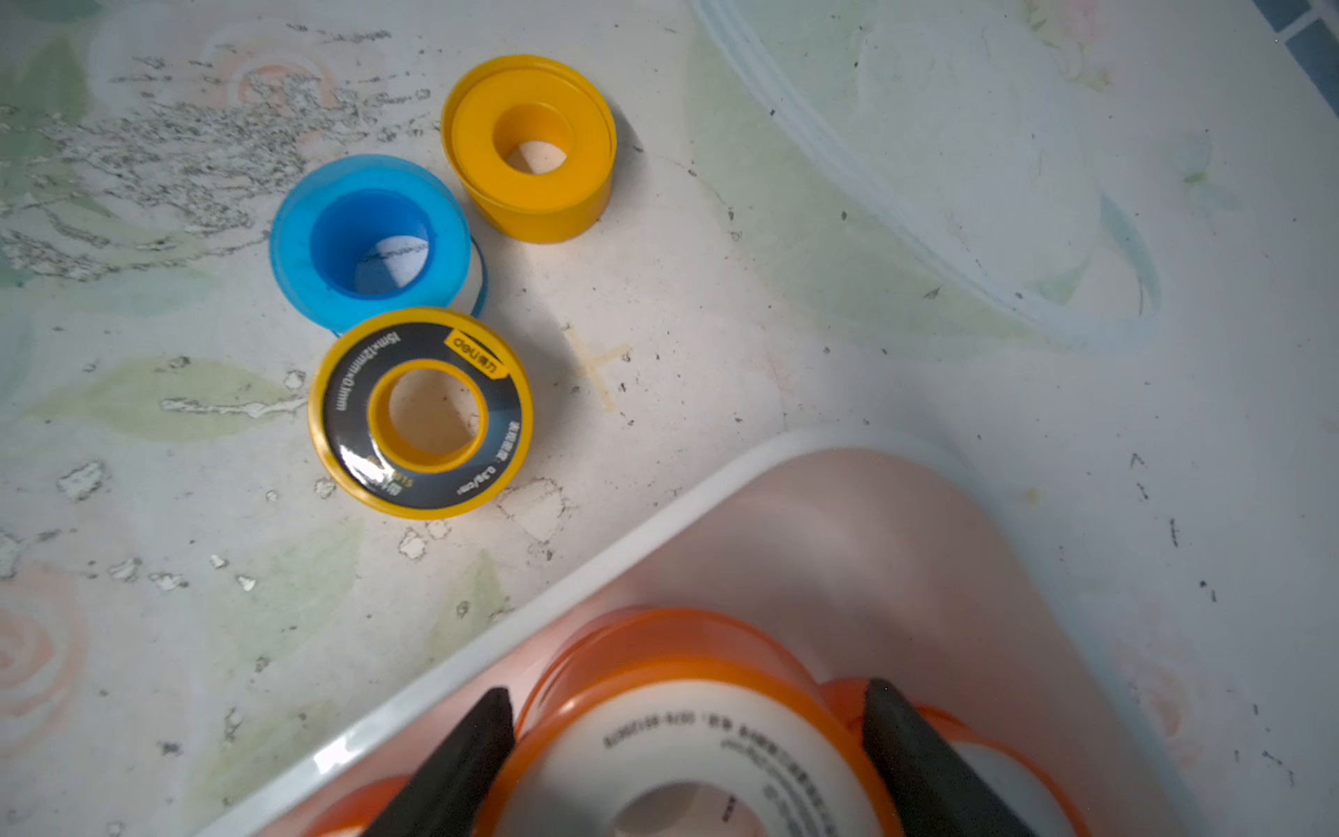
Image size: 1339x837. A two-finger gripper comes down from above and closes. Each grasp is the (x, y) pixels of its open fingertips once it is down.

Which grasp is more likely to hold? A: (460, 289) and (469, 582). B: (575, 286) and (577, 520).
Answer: A

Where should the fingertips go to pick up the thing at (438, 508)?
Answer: [[410, 576], [481, 294]]

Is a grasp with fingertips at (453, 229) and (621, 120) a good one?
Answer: No

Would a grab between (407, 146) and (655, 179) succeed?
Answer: Yes

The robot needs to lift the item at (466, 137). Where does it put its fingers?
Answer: [[421, 140], [643, 182]]

